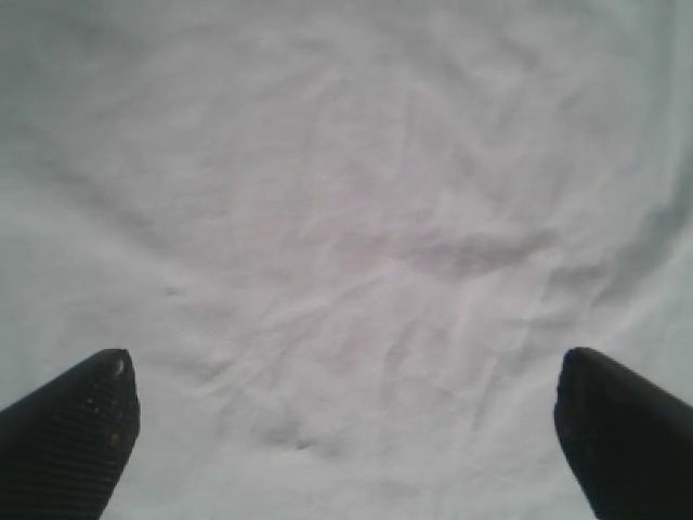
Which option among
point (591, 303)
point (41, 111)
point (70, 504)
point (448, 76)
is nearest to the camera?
point (70, 504)

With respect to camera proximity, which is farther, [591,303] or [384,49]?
[591,303]

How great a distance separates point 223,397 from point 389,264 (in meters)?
0.075

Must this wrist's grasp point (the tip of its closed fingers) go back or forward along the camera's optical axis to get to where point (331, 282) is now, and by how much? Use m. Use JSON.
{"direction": "forward", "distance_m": 0.073}

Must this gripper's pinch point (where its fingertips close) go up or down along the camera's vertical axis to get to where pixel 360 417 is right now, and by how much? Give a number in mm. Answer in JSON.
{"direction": "down", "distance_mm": 34}

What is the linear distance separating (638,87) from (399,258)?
0.118 metres

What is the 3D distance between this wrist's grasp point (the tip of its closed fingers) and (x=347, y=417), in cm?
8.8

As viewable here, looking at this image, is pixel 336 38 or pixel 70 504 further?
pixel 336 38

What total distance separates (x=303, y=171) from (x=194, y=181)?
3.7 centimetres

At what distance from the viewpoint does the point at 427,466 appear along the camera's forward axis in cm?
21.4

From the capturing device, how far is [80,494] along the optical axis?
0.319 ft

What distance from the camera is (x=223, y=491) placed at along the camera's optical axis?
0.193 m

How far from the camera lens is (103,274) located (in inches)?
6.82

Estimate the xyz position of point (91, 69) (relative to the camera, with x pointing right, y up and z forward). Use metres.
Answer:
(-0.077, 0.052, 0.164)

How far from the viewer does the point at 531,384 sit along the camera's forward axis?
0.725 feet

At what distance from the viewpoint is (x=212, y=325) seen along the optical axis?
18.4 cm

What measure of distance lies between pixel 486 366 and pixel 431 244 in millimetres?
56

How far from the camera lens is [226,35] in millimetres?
172

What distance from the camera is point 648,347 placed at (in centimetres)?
23.4

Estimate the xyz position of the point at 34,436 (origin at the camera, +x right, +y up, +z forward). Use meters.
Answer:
(-0.048, -0.030, 0.083)

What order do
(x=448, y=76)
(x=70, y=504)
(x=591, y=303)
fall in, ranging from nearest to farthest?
(x=70, y=504) < (x=448, y=76) < (x=591, y=303)

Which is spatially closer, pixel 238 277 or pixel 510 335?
pixel 238 277

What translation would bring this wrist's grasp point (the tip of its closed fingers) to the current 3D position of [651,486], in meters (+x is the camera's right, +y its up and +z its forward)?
(0.049, -0.007, -0.032)

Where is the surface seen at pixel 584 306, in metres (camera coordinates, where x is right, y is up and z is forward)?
(0.099, -0.027, 0.222)

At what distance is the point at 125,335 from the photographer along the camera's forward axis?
17.7cm

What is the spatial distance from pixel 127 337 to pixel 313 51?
11.4cm

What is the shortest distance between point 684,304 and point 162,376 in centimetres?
21.8
